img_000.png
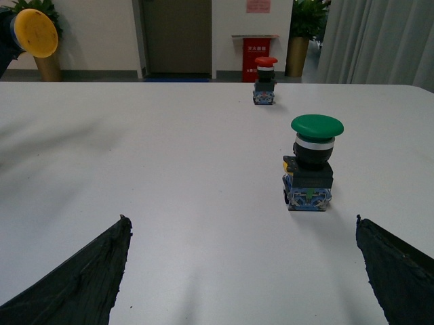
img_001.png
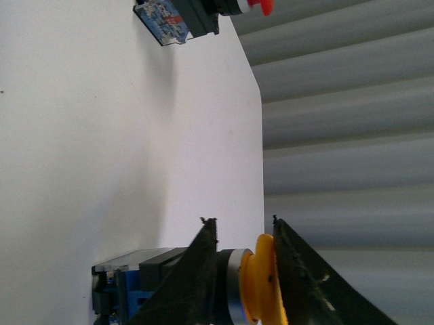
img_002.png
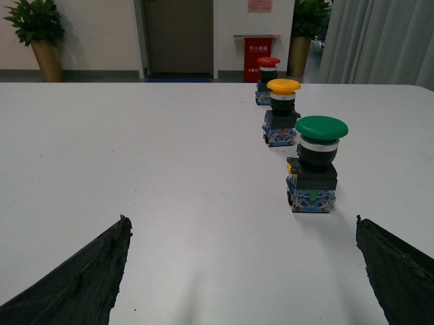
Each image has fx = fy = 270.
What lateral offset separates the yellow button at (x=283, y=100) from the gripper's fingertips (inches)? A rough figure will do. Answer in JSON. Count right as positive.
{"right_in": 3}
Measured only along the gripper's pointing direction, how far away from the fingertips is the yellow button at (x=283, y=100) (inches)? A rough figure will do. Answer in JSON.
{"value_in": 9}
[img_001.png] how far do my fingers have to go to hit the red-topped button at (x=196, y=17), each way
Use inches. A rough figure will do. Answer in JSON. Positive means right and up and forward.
{"right_in": -1, "up_in": 3, "forward_in": 4}
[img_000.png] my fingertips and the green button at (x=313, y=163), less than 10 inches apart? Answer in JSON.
{"value": true}
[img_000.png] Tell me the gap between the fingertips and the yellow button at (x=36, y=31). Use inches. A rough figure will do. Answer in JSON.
{"value_in": 11}
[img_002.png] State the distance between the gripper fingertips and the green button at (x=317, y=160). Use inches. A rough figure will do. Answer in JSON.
{"value_in": 5}
